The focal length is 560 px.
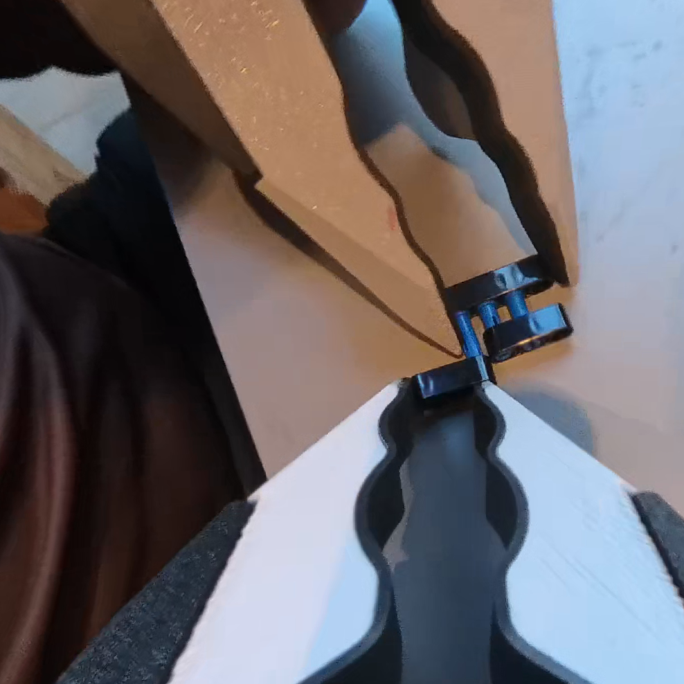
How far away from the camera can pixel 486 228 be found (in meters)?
0.170

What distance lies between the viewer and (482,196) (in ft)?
0.575

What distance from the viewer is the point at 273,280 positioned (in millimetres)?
193

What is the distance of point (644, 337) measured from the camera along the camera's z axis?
139 mm

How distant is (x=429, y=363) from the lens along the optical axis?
0.160 m

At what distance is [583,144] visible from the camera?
0.552 feet

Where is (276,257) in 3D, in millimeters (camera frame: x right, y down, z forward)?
(-18, -25, 197)

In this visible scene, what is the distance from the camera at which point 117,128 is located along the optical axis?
15.61 inches

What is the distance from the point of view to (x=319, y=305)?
0.183 metres

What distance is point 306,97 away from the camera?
0.424 ft

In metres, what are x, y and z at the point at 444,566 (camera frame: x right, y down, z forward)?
(0.028, 0.059, 0.136)
